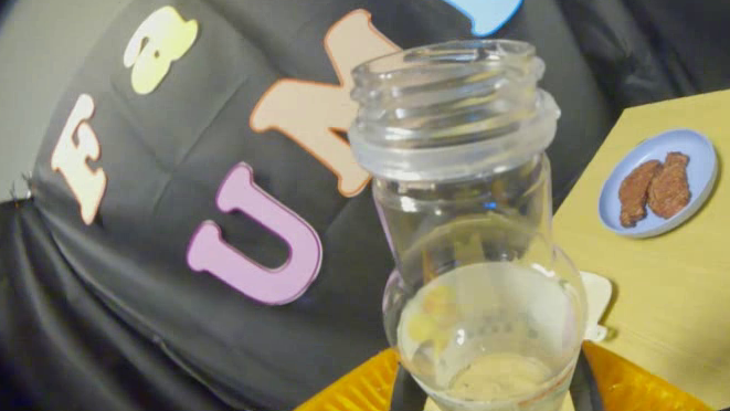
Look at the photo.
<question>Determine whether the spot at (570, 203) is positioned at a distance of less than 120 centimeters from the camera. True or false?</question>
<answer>true</answer>
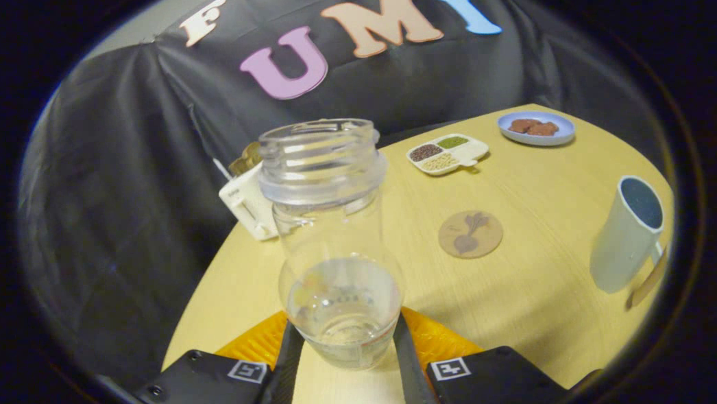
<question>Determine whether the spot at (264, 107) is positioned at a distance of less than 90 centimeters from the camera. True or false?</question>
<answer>true</answer>
